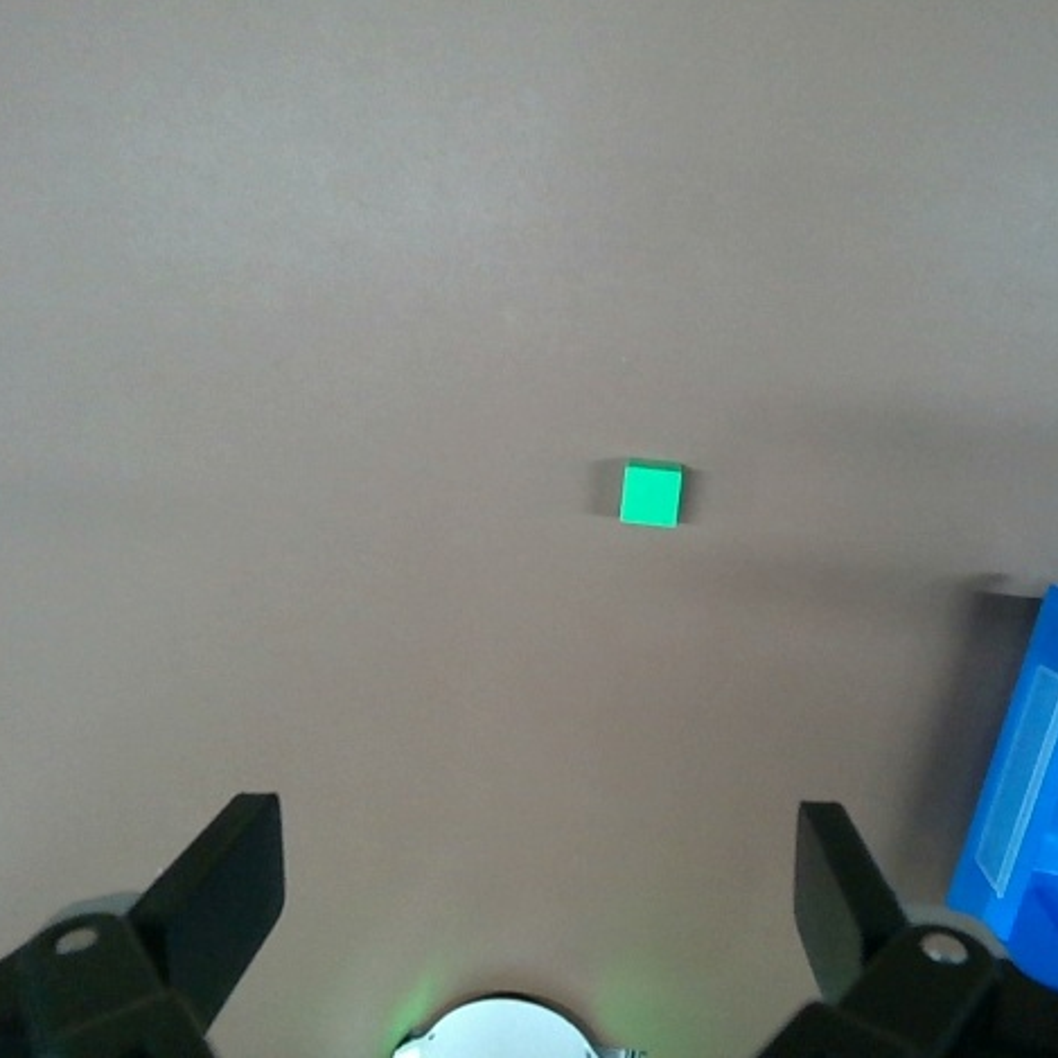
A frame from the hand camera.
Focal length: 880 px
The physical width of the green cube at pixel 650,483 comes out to 0.04 metres.
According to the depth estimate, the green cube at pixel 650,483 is 0.54 metres from the camera.
